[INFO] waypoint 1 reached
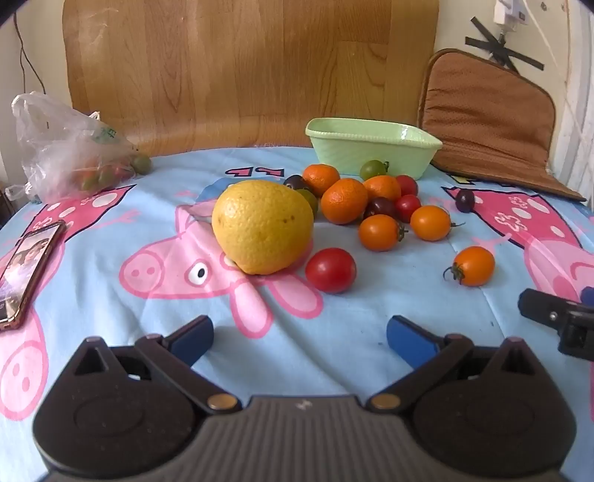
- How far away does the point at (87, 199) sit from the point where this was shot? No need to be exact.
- It's about 29 cm away.
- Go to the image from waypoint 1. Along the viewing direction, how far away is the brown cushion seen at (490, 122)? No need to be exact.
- Maybe 41 cm.
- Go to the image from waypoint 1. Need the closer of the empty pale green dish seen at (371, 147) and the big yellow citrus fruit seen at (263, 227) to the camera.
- It's the big yellow citrus fruit.
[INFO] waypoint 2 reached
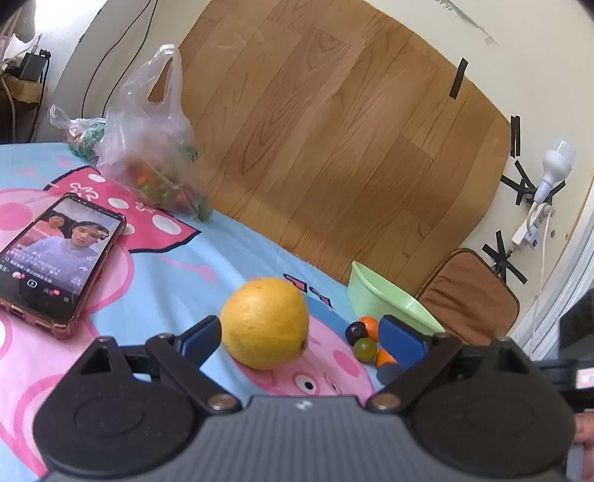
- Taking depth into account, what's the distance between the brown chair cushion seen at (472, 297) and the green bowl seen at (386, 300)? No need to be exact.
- That's roughly 37 cm.
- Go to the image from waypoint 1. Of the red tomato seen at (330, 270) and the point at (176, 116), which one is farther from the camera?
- the point at (176, 116)
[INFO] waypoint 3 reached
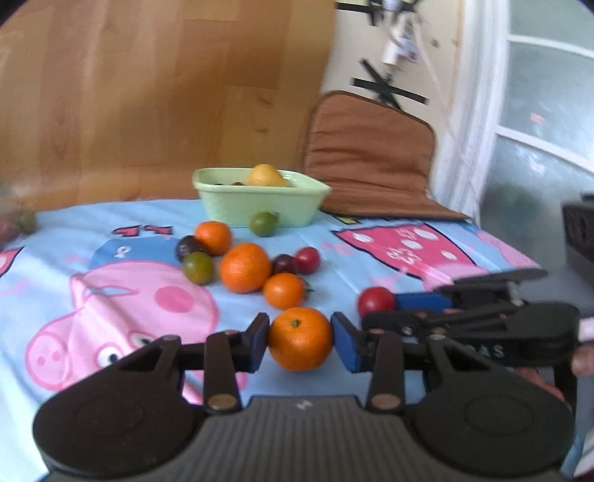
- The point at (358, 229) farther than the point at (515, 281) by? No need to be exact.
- My estimate is 22 cm.
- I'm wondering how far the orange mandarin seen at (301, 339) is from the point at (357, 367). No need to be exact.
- About 4 cm, straight-line.
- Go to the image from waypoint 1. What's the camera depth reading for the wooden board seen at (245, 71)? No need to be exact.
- That's 40 cm.
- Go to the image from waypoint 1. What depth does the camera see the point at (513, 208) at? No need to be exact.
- I'd say 27 cm.
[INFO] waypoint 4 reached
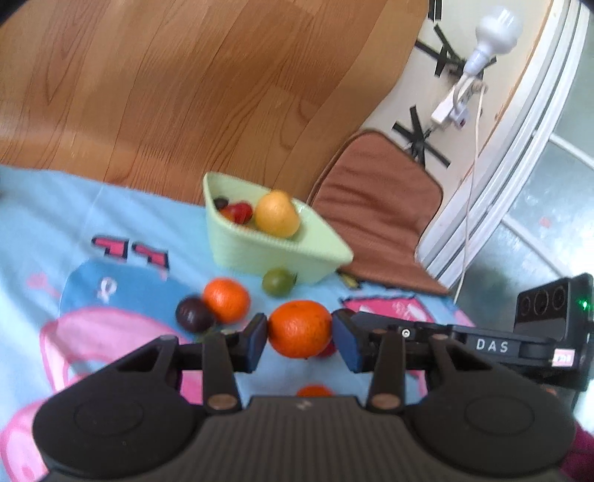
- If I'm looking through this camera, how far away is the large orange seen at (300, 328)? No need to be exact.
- That's 14 cm.
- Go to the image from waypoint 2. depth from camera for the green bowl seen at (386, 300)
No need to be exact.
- The green bowl seen at (386, 300) sits about 37 cm away.
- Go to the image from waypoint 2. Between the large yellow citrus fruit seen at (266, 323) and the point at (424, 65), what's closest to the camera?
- That's the large yellow citrus fruit seen at (266, 323).
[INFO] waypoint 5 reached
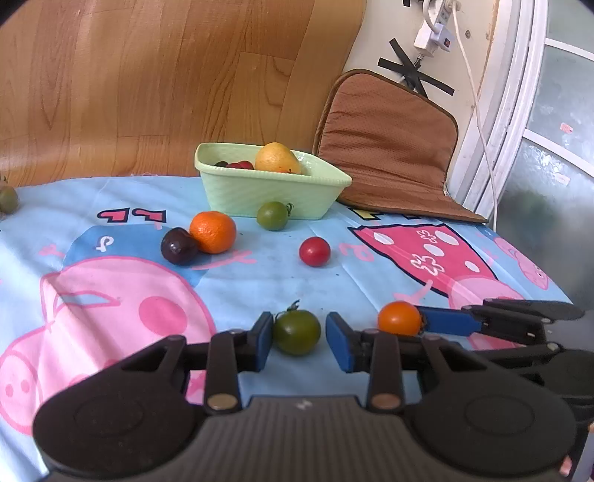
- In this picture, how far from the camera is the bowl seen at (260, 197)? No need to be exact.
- Roughly 26 cm from the viewpoint.
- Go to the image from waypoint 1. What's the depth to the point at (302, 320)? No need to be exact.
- Its depth is about 15 cm.
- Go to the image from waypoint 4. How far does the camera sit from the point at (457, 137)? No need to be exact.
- Close to 54 cm.
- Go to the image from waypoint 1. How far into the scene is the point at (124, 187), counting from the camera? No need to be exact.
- 31 cm, roughly.
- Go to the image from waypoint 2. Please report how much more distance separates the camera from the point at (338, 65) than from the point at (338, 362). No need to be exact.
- Roughly 19 cm.
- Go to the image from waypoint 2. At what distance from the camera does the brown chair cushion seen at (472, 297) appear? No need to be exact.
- Roughly 58 cm.
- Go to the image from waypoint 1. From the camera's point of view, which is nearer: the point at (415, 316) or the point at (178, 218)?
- The closer one is the point at (415, 316).
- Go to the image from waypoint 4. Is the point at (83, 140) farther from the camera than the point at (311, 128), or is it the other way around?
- The point at (311, 128), I'd say.
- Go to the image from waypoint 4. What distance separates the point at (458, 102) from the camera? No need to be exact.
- It's 42 cm away.
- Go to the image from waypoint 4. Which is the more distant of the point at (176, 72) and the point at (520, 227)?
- Probably the point at (520, 227).
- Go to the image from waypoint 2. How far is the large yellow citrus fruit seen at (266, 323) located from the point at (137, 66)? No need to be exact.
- It's about 63 cm.
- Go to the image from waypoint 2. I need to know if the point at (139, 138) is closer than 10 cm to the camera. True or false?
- false
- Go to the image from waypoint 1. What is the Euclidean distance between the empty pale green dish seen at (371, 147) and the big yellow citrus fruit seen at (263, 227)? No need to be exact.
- About 20 cm.
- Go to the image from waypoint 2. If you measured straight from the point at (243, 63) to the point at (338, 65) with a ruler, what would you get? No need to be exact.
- Around 18 cm.
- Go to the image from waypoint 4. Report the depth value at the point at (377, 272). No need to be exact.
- Around 44 cm.
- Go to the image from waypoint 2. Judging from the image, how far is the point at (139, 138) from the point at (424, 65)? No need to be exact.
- Roughly 54 cm.
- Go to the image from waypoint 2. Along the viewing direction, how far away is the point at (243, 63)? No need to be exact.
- About 44 cm from the camera.
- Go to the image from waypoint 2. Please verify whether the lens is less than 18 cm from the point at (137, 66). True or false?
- false
